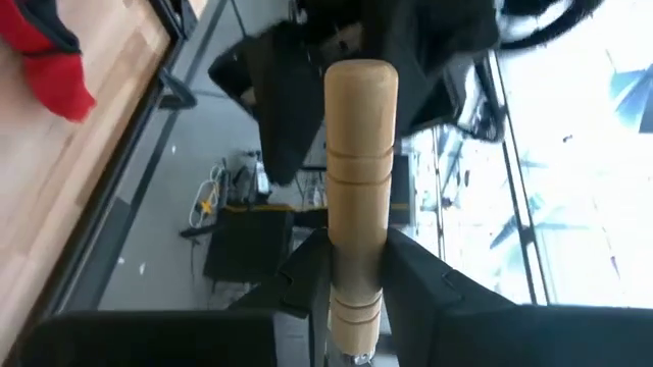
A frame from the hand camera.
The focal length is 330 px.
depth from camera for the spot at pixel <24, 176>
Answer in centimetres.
about 37.0 cm
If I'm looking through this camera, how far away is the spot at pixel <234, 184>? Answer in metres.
about 2.949 m
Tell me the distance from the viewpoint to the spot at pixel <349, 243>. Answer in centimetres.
about 8.9 cm
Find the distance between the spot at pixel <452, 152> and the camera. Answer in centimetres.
about 421.4 cm
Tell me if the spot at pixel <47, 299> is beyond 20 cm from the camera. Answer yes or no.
yes
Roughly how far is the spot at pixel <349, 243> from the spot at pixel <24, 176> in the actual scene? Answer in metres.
about 0.446 m
